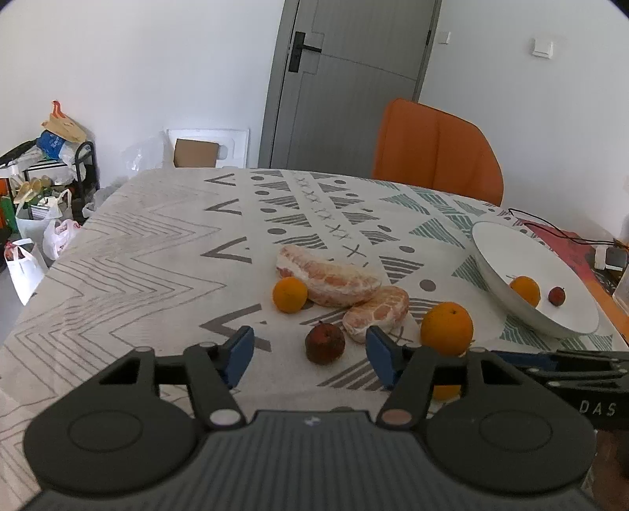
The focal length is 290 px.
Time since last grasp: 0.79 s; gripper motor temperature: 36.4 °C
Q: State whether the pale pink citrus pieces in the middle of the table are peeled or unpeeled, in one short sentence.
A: The pale pink citrus pieces are peeled.
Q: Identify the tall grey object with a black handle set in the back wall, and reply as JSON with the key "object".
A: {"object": "door"}
Q: From the camera, how far is the big orange located at (446, 328)? Tell me briefly.
A: About 18.0 centimeters.
Q: Along the viewing direction, how far away is the dark red fruit located at (325, 343)? Tell me briefly.
A: Looks like 16.8 centimeters.
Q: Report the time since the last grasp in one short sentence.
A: The time since the last grasp is 0.79 s.
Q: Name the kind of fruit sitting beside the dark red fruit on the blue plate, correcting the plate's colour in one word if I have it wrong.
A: White
